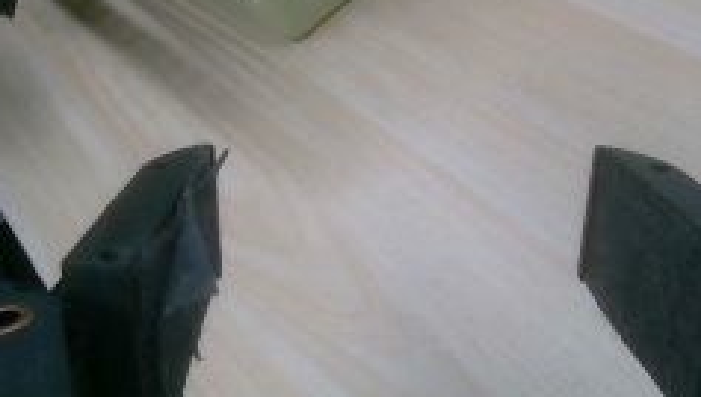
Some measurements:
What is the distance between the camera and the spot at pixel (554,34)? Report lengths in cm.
21.3
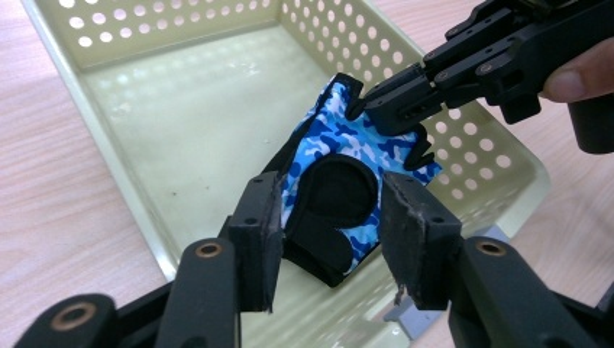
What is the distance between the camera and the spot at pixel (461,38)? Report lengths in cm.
18.7
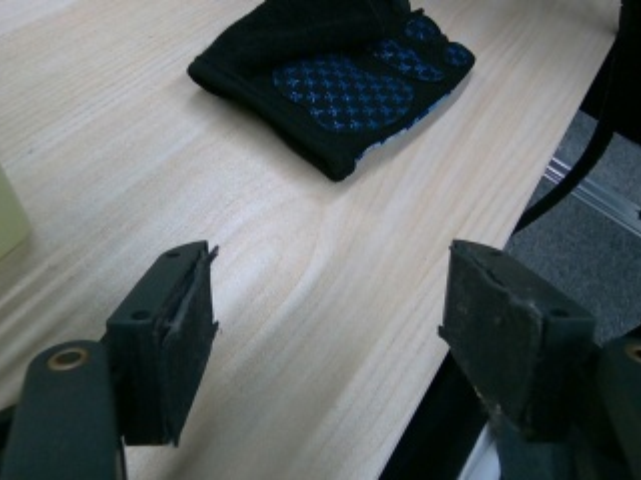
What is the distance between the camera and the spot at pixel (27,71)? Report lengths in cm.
14.7
